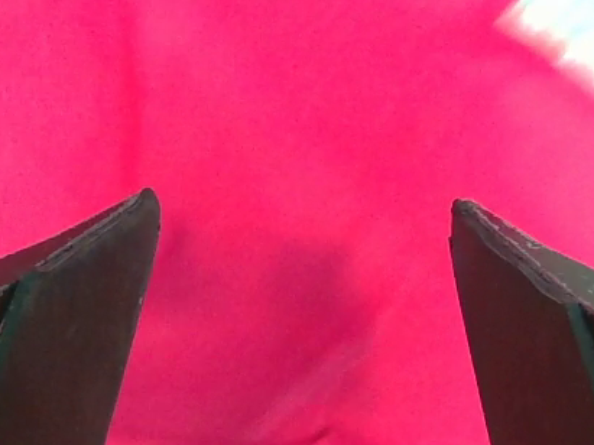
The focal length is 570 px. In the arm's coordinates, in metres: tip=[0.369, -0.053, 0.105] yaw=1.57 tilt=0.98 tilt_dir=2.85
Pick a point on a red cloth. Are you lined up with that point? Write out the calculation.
Red cloth: at (226, 0)
Going straight down, the gripper lands at: (229, 194)
Offset right in the picture ≈ -0.003 m
Offset up in the picture ≈ 0.076 m
Picture right, in the arm's axes = (cos(yaw), sin(yaw)) = (cos(1.57), sin(1.57)) = (0.001, 1.000)
Picture up, in the arm's axes = (-sin(yaw), cos(yaw)) = (-1.000, 0.001)
Move = offset right × picture right + offset up × picture up = -0.003 × (0.001, 1.000) + 0.076 × (-1.000, 0.001) = (-0.076, -0.003) m
Target = tip + move = (0.369, -0.053) + (-0.076, -0.003) = (0.293, -0.056) m
Length of the move = √((-0.076)² + (-0.003)²) = 0.076 m
Lined up (within 0.02 m)? 0.076 ≥ 0.02, so no
